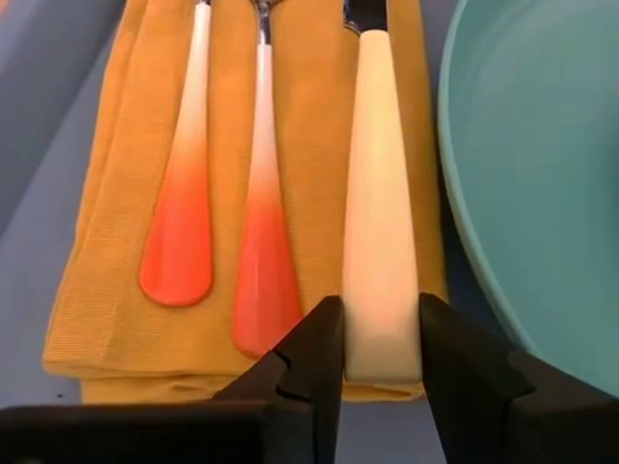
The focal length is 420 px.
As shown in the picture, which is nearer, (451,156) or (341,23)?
(451,156)

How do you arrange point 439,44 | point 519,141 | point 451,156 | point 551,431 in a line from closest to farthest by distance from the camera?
point 551,431, point 451,156, point 519,141, point 439,44

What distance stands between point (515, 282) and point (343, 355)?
0.070 m

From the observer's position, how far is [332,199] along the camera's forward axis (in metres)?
0.142

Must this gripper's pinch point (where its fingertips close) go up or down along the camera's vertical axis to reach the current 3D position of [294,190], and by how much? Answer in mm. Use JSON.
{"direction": "up", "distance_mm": 34}

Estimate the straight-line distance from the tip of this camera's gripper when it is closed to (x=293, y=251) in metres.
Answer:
0.037

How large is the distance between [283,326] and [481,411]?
69 mm

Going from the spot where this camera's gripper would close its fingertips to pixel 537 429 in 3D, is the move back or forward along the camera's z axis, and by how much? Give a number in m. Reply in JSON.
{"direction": "back", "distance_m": 0.059}

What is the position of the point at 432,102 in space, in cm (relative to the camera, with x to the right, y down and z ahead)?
(4.8, -5.1, 16.1)

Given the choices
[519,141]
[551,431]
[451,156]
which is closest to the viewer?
[551,431]

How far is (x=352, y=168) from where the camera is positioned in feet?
0.394

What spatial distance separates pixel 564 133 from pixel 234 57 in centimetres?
13.2

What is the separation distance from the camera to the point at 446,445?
82mm

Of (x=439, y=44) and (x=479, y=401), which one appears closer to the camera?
(x=479, y=401)

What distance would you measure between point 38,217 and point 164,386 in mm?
71

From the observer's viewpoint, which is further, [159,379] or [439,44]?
[439,44]

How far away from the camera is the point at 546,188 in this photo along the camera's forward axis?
148 millimetres

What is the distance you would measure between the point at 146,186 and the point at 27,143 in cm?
4.3

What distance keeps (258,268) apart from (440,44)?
0.126 metres

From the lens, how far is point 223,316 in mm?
125

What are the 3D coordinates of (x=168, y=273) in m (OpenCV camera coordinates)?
(-0.042, 0.013, 0.128)

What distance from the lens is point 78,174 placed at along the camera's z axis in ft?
0.483

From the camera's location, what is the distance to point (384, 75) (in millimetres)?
133

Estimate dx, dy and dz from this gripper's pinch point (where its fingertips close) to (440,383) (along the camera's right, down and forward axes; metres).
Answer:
(0.010, 0.011, -0.025)

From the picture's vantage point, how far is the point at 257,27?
16.4 cm

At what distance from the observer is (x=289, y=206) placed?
140 mm

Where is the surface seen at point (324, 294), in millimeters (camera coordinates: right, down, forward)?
(5, 19, 129)
